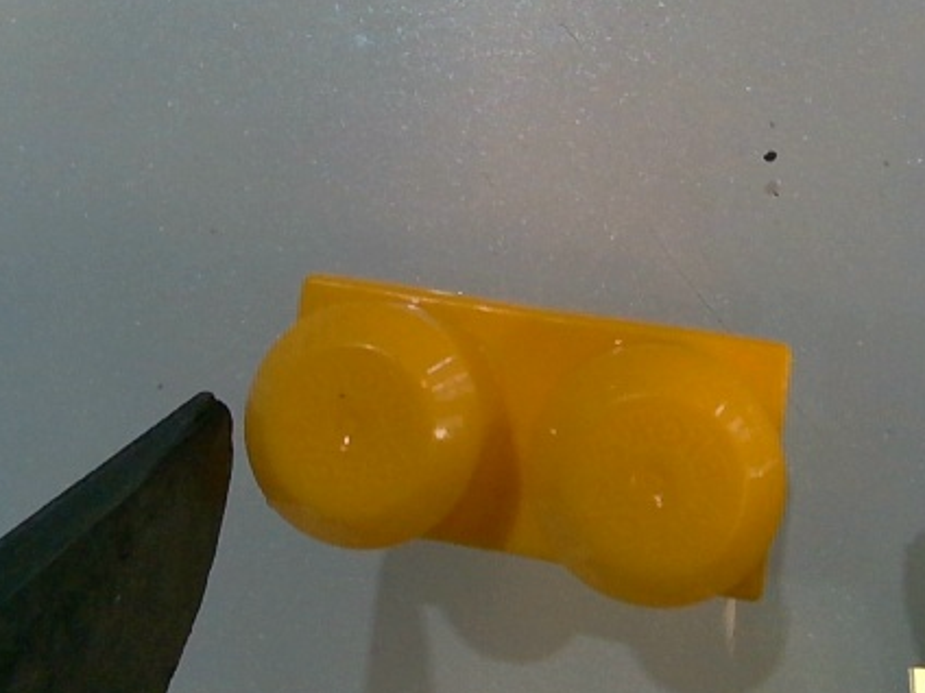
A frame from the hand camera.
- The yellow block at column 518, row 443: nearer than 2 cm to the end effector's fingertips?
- yes
